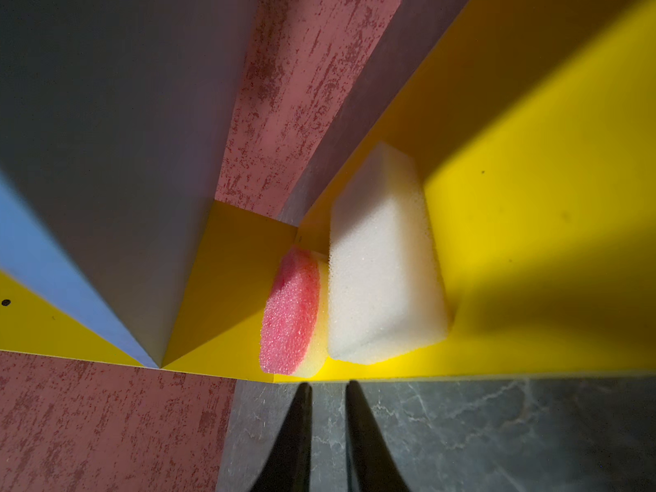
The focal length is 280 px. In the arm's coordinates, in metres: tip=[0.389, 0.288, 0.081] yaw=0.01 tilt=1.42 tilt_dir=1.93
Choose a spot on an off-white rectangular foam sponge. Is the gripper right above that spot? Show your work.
Off-white rectangular foam sponge: at (388, 313)
Going straight down, the gripper lands at: (469, 414)
Gap right in the image: about 0.007 m (measured in the arm's xy plane; from this camera angle, the point appears left of the landing spot)
Gap up in the image: about 0.032 m
Image right, in the arm's axes = (cos(yaw), sin(yaw)) = (cos(0.01), sin(0.01)) = (1.000, 0.010)
Image up, in the arm's axes = (-sin(yaw), cos(yaw)) = (-0.010, 1.000)
Move = gap right * image right + gap up * image up = 0.007 * (1.000, 0.010) + 0.032 * (-0.010, 1.000) = (0.007, 0.032) m
New position = tip + move = (0.389, 0.288) + (0.007, 0.032) = (0.396, 0.320) m
Distance to move = sqrt(0.007^2 + 0.032^2) = 0.033 m
Lined up (within 0.02 m)? 0.033 >= 0.02, so no
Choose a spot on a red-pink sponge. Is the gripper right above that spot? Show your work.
Red-pink sponge: at (294, 313)
Going straight down, the gripper lands at: (469, 414)
Gap right in the image: about -0.081 m
Gap up in the image: about 0.071 m
Image right, in the arm's axes = (cos(yaw), sin(yaw)) = (cos(0.01), sin(0.01)) = (1.000, 0.010)
Image up, in the arm's axes = (-sin(yaw), cos(yaw)) = (-0.010, 1.000)
Move = gap right * image right + gap up * image up = -0.081 * (1.000, 0.010) + 0.071 * (-0.010, 1.000) = (-0.082, 0.070) m
New position = tip + move = (0.389, 0.288) + (-0.082, 0.070) = (0.307, 0.358) m
Distance to move = sqrt((-0.082)^2 + 0.070^2) = 0.108 m
Lined up (within 0.02 m)? 0.108 >= 0.02, so no
